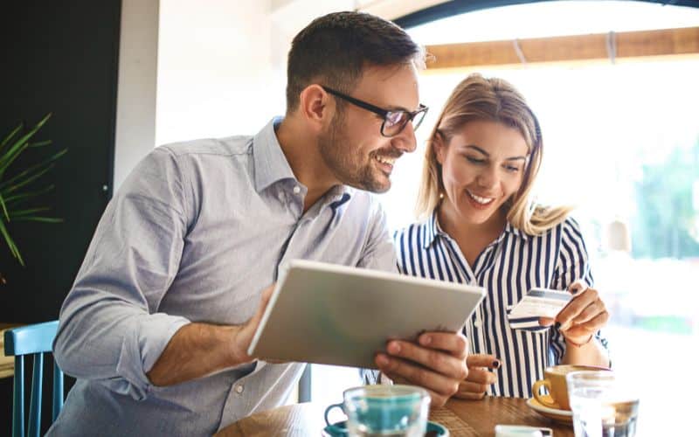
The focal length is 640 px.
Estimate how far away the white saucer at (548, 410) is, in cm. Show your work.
Edge pixels: (526, 403), (572, 419)
True size ≈ 9.1 cm
Size in the image = sqrt((572 - 526)^2 + (419 - 403)^2) = 49 px
Depth = focal length * true size / size in the image = 640 * 9.1 / 49 = 118.9 cm
